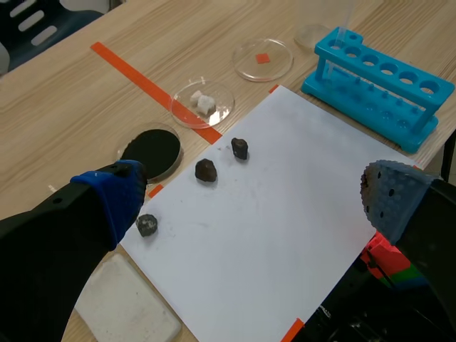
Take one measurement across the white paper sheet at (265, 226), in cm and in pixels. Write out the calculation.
Real span ≈ 29.3 cm
Edges: (174, 309), (366, 135)
Span in pixels = √((366 - 174)² + (309 - 135)²) = 259 px
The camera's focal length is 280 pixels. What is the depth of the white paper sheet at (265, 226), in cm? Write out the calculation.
Distance = focal length · real span / span in pixels = 280 · 29.3 / 259 = 31.7 cm
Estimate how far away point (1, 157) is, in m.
0.390
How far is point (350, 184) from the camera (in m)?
0.314
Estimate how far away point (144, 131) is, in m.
0.381
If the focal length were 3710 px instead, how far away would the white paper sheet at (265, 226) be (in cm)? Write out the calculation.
Distance = focal length · real span / span in pixels = 3710 · 29.3 / 259 = 419.7 cm
